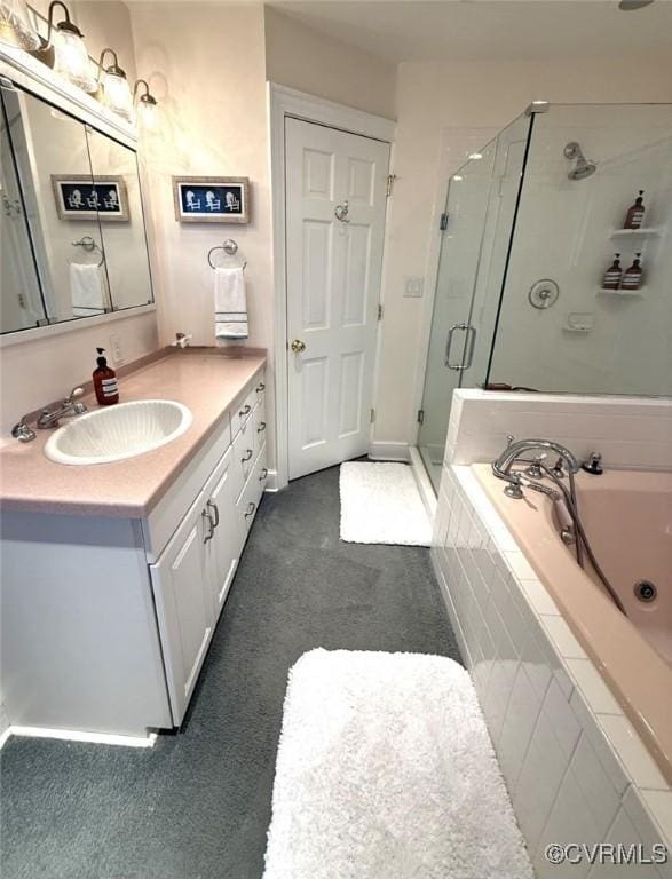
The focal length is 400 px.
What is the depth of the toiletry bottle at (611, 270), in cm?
223.2
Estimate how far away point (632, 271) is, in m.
2.187
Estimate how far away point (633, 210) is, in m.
2.150
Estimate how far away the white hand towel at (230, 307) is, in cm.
209.2
